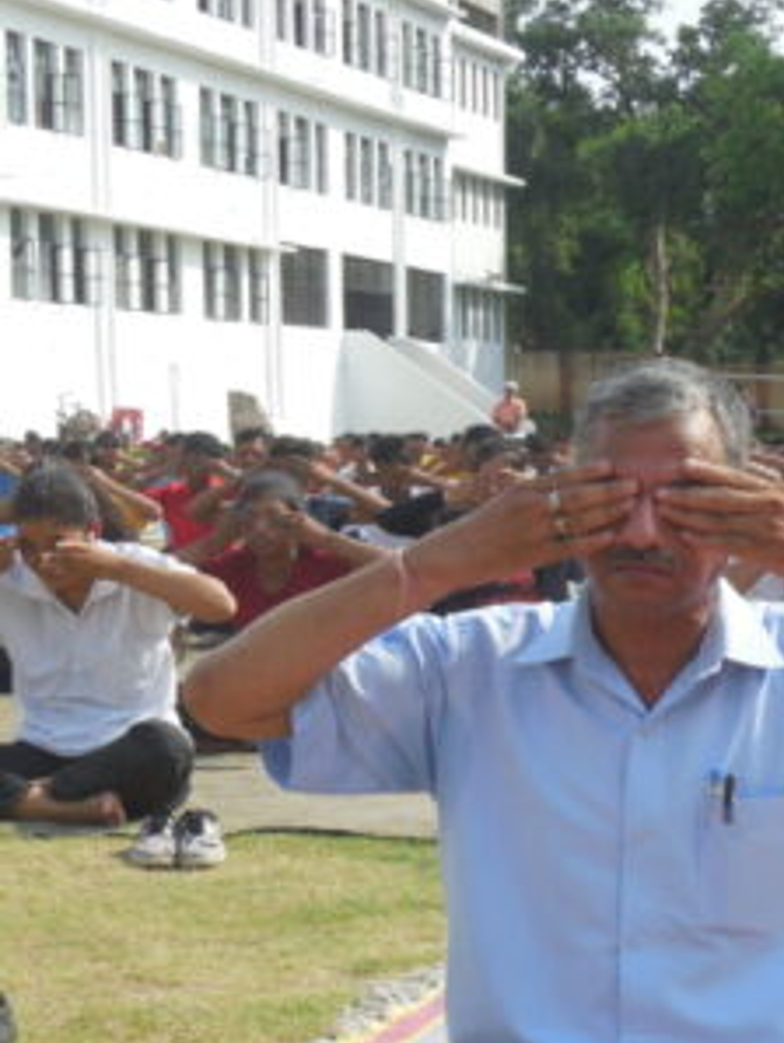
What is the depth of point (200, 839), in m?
5.949
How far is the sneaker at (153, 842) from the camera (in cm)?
599.3
